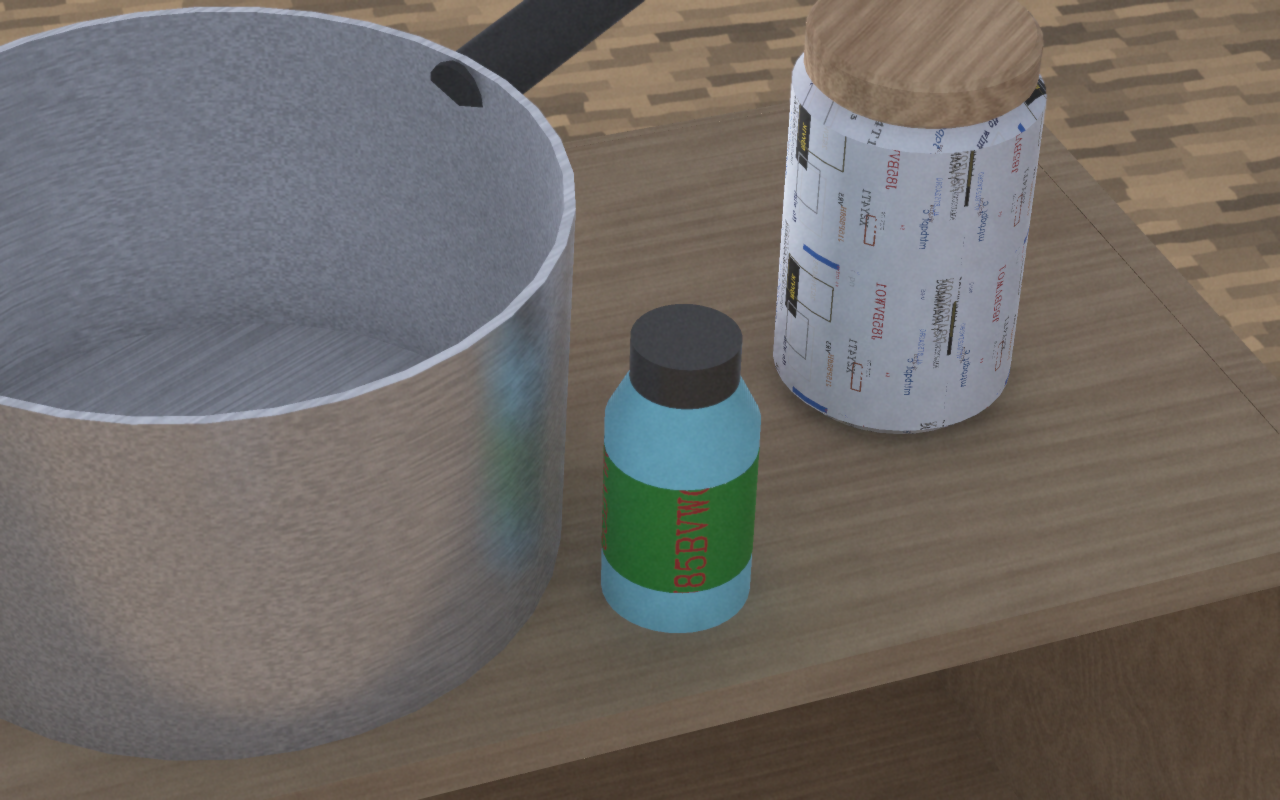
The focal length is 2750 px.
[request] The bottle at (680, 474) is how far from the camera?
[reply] ~733 mm
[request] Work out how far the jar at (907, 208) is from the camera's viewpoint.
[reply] ~785 mm
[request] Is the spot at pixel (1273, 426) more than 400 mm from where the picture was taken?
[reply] Yep
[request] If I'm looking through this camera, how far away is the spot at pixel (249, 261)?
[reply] ~858 mm
